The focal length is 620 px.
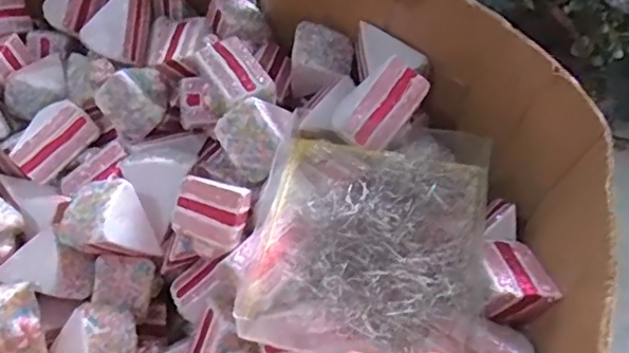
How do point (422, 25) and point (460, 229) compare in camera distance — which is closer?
point (460, 229)

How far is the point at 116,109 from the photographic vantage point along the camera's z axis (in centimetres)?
64.8

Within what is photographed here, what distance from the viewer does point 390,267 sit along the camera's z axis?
478 millimetres

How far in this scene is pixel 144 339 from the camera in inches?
23.34

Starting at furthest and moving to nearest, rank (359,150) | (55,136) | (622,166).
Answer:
(622,166), (55,136), (359,150)

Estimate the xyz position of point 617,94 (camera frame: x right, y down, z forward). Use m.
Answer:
(0.608, -0.164, 1.297)

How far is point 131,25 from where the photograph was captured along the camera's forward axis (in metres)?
0.69

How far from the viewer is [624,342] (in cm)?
104.4

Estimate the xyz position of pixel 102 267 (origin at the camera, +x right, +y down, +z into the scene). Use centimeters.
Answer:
(-19.5, 8.4, 55.5)

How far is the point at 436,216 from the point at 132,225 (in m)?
0.26

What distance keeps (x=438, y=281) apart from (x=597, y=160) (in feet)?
0.50

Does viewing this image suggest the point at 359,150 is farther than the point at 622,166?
No

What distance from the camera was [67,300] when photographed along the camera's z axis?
55.7 centimetres

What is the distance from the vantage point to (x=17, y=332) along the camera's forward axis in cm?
50.1

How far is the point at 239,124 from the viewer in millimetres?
560

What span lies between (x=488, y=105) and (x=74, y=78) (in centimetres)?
44.0

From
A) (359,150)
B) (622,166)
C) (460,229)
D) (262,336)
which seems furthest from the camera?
(622,166)

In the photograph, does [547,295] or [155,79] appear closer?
[547,295]

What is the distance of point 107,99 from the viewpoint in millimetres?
644

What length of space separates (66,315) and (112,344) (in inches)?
2.68

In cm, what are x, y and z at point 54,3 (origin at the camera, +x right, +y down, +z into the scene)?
(-32.4, -21.5, 75.7)

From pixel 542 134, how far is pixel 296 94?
0.28 metres

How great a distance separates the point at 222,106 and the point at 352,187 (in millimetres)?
166
